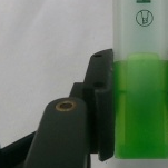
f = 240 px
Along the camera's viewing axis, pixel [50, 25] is seventeen centimetres out.
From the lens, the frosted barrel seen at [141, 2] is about nine centimetres away.
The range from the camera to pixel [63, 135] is seven centimetres.
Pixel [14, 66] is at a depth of seventeen centimetres.
